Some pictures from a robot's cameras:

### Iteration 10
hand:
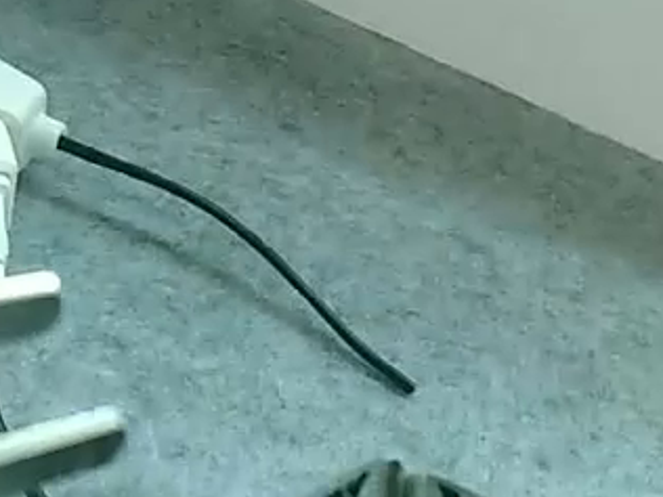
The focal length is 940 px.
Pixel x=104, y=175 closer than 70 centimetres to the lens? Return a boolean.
true
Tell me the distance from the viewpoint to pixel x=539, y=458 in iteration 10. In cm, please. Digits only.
28.7
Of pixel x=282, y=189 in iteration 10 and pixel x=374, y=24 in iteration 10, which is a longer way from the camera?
pixel x=374, y=24 in iteration 10

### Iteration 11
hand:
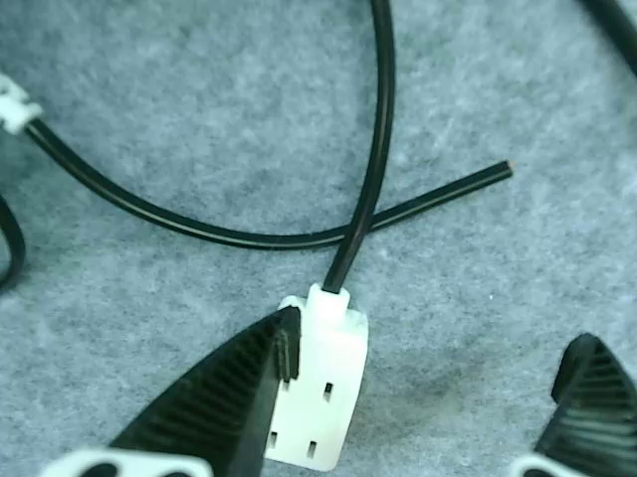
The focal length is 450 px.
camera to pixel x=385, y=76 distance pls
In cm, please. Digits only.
10.1
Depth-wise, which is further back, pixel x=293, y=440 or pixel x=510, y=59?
pixel x=293, y=440
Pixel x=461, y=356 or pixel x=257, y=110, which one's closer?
pixel x=257, y=110
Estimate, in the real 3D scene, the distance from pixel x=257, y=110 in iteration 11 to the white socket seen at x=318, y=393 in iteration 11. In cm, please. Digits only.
8.2
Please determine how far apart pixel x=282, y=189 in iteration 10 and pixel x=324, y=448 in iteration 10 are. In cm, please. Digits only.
10.6
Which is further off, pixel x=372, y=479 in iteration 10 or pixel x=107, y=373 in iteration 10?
pixel x=107, y=373 in iteration 10
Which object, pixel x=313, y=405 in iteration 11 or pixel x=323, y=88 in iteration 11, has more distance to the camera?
pixel x=313, y=405 in iteration 11
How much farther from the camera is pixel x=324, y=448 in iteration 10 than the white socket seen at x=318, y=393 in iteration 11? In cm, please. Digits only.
12.6
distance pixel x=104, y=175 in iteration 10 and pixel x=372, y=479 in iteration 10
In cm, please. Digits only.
21.0
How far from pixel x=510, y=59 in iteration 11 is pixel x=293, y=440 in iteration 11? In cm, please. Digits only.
12.3
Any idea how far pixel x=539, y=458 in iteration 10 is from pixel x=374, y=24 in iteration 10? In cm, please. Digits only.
24.2
